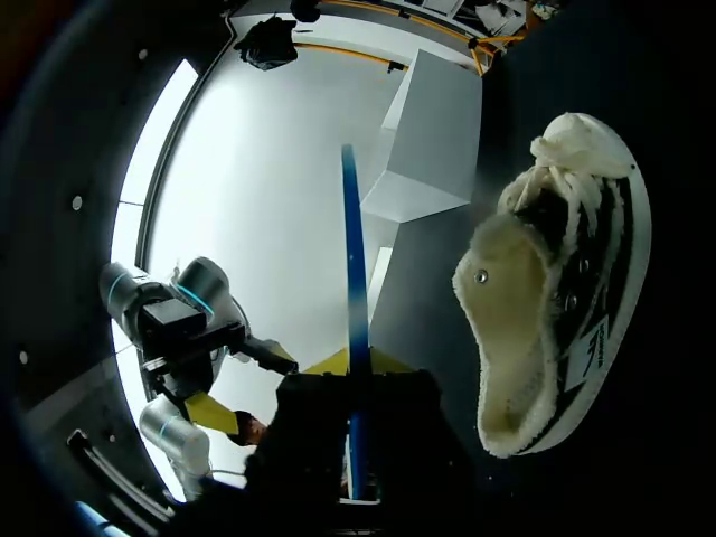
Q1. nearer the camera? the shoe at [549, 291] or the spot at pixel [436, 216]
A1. The shoe at [549, 291]

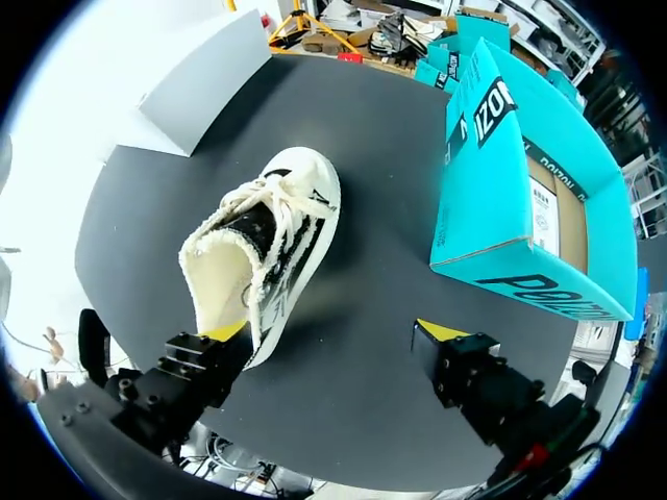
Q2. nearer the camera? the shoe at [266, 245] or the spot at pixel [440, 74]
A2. The shoe at [266, 245]

